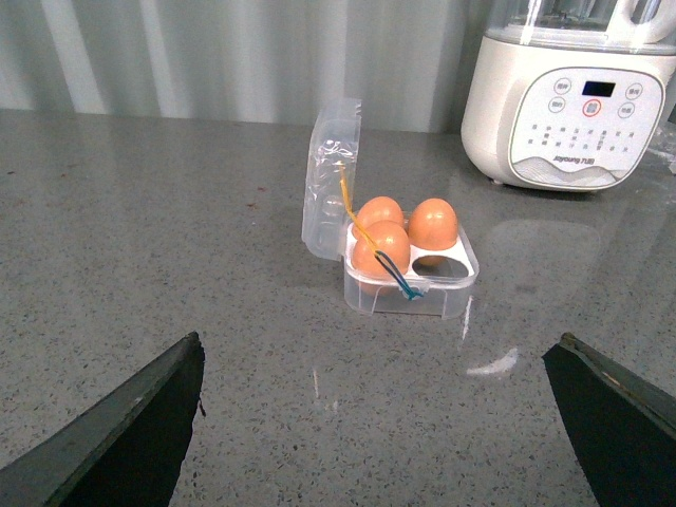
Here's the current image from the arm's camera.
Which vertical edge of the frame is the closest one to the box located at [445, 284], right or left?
Right
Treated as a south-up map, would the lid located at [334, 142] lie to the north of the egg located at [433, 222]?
No
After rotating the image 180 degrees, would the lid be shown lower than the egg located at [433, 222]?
Yes
